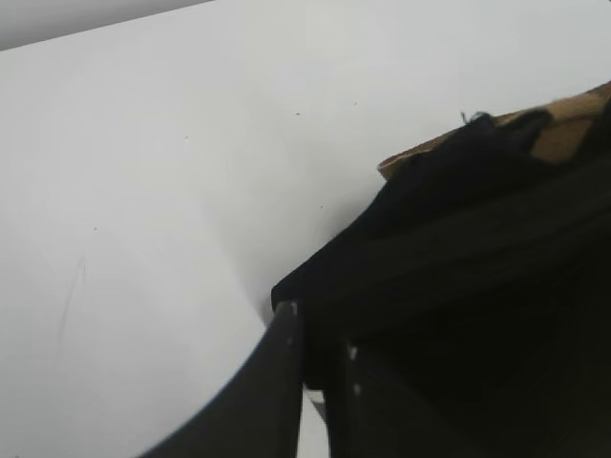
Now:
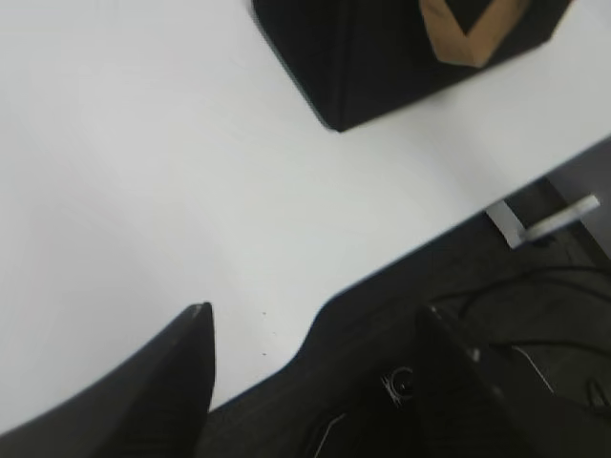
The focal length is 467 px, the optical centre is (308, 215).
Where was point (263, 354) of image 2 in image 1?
out of view
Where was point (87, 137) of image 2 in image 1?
out of view
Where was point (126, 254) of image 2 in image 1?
out of view
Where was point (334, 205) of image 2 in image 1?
out of view
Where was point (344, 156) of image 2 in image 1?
out of view
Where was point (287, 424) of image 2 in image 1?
out of view
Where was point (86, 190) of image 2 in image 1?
out of view
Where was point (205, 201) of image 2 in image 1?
out of view
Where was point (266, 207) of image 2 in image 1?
out of view
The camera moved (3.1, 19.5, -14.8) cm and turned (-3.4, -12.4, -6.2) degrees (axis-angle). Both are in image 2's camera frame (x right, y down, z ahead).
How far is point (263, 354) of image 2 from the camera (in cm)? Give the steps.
Match in image 1: out of view, so can't triangulate
Depth ≈ 32.6 cm
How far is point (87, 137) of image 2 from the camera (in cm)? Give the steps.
Match in image 1: out of view, so can't triangulate
Depth ≈ 38.2 cm
